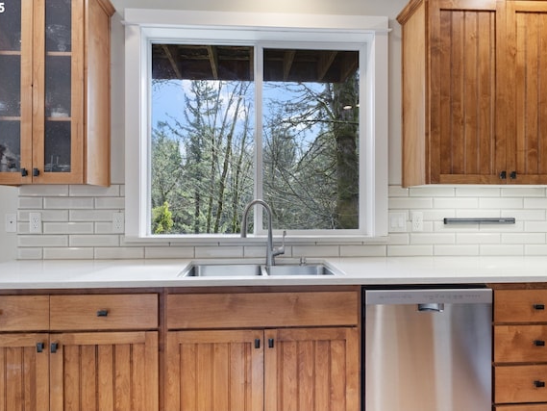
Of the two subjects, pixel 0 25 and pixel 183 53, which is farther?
pixel 183 53

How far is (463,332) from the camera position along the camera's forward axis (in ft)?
5.43

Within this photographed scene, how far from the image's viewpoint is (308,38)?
7.59ft

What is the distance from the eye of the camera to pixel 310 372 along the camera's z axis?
1636 mm

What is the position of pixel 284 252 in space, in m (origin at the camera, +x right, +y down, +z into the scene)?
(0.06, 0.27, 2.12)

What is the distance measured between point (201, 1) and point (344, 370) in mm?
2175

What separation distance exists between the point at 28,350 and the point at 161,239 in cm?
83

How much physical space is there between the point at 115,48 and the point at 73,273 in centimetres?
133

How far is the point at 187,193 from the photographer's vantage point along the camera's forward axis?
7.61 ft

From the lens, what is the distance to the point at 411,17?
2129 millimetres

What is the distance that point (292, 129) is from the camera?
2.37 meters

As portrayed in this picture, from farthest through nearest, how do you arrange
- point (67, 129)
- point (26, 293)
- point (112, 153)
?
point (112, 153) > point (67, 129) > point (26, 293)

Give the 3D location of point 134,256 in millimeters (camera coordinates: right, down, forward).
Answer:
(-839, 306, 2181)

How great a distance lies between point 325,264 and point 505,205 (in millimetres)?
1235

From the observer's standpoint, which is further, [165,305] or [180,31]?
[180,31]

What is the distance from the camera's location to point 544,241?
7.73 feet

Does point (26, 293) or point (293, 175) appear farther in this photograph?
point (293, 175)

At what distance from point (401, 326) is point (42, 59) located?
7.05 ft

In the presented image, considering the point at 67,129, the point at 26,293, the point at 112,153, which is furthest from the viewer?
the point at 112,153

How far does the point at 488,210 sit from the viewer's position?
2.33m

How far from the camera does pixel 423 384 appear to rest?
1651 millimetres

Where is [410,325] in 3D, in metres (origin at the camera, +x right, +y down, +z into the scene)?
(0.61, 0.54, 1.64)

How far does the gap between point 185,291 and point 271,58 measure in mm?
1574
